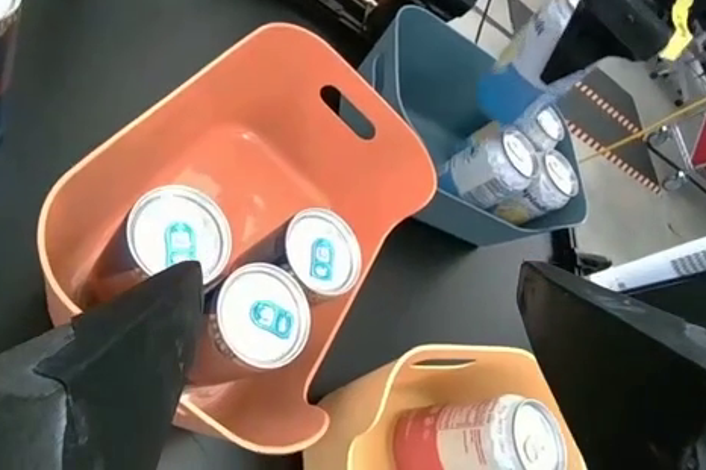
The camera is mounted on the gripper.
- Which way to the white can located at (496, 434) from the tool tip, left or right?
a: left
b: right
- b
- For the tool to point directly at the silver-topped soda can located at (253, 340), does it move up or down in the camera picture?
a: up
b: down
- b
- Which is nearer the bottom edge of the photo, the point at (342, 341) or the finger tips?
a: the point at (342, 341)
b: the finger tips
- a
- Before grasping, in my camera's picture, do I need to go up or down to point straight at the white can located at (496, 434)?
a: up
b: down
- b
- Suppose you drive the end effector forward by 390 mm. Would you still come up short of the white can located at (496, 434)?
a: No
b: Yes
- a
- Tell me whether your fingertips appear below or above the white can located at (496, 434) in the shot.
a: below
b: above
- b
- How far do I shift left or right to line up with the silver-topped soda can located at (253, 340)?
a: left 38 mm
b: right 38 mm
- a
